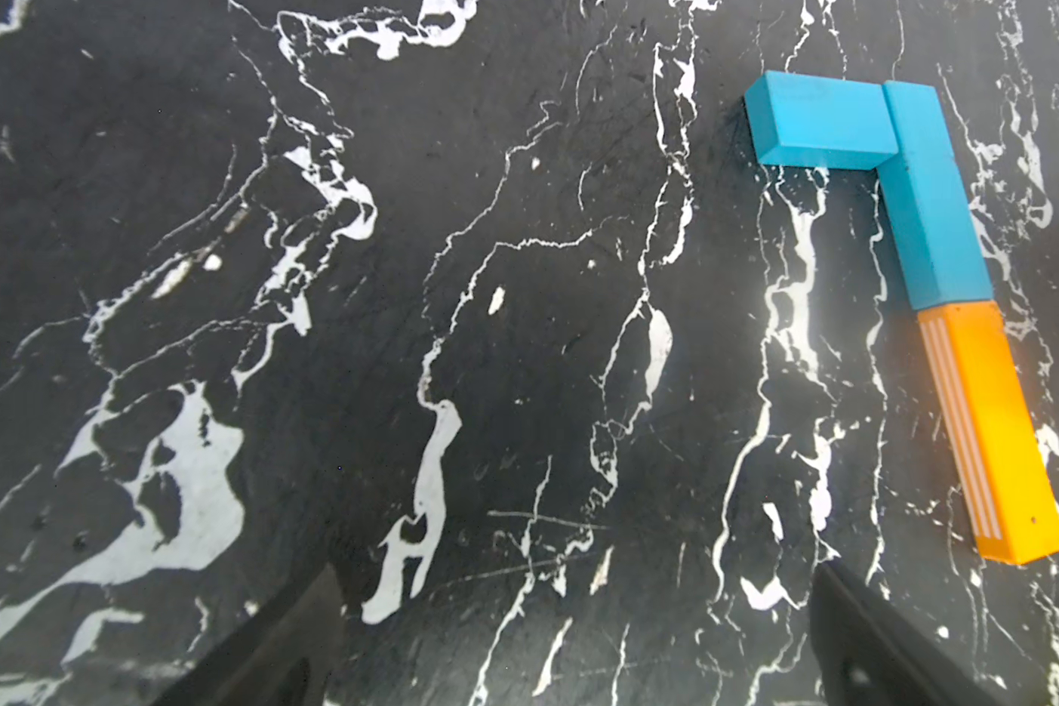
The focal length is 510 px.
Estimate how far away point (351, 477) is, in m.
0.13
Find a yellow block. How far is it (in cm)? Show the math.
Pixel: (982, 402)
Edge pixels: (951, 442), (1030, 421)
Size in the image = √((1030 − 951)² + (442 − 421)²) = 82 px
Actual size ≈ 3.1 cm
Depth = focal length × actual size ÷ size in the image = 510 × 3.1 ÷ 82 = 19.3 cm
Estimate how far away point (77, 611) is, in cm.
10.9
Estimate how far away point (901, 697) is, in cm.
7.2
